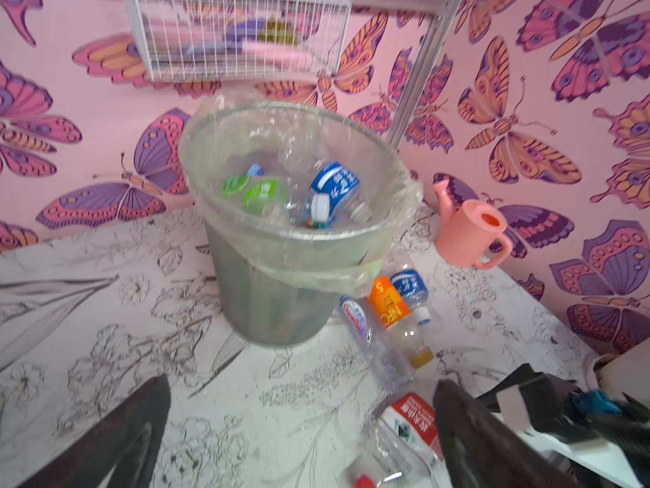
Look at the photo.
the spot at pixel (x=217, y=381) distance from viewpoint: 40.4 cm.
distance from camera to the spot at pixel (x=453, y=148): 76.9 cm.
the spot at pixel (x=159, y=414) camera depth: 8.4 cm.
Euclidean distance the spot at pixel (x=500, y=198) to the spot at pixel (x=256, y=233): 68.6 cm.
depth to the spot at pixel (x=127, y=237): 52.5 cm.
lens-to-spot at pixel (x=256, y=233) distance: 23.6 cm.
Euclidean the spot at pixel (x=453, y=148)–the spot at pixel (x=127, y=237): 82.0 cm.
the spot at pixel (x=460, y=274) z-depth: 66.6 cm.
